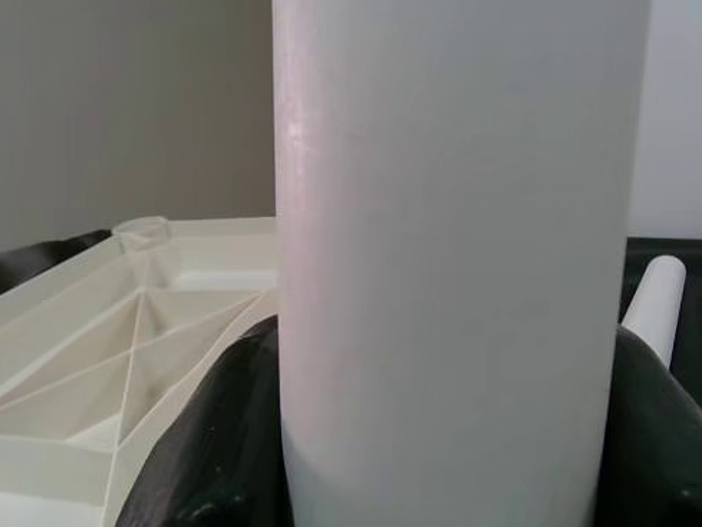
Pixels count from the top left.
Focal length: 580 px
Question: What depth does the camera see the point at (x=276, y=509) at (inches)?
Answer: 2.4

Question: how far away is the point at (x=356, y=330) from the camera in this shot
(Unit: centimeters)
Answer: 5.6

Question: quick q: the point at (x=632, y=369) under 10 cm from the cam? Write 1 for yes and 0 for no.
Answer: 1

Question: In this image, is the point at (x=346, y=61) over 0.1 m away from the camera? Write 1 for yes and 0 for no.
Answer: 0

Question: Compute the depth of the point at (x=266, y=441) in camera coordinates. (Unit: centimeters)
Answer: 6.2

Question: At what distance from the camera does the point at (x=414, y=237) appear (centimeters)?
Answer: 5.4

